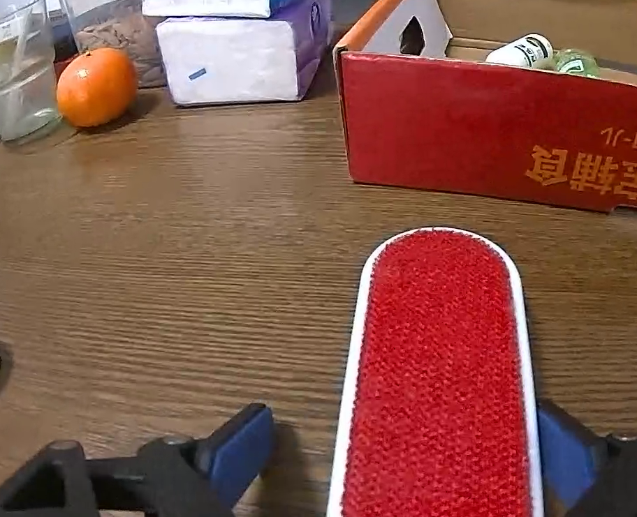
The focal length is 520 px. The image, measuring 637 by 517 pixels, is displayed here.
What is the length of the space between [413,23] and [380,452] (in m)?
0.282

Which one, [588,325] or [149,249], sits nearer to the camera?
[588,325]

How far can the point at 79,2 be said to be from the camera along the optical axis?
0.360 m

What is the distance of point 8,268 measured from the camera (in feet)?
0.821

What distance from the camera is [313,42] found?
1.173 ft

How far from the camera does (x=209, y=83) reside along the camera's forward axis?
0.343 meters

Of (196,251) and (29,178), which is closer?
(196,251)

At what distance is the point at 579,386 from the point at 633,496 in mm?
98

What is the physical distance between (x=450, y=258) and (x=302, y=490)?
89mm

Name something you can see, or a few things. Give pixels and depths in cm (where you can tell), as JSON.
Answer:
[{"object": "red lint brush", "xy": [440, 400], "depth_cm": 13.2}, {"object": "glass", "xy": [10, 79]}]

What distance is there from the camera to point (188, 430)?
16.7 cm

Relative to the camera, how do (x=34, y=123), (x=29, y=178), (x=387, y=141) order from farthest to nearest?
(x=34, y=123)
(x=29, y=178)
(x=387, y=141)

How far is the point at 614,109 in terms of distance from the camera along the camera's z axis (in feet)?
0.605

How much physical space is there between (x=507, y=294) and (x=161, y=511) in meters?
0.122

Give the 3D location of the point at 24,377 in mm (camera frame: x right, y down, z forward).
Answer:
(-127, 48, 193)

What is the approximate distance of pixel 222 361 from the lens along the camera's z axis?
7.39 inches

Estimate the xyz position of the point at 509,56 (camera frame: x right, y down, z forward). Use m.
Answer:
(0.123, -0.137, 0.314)

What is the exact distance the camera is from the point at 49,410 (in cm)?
17.9
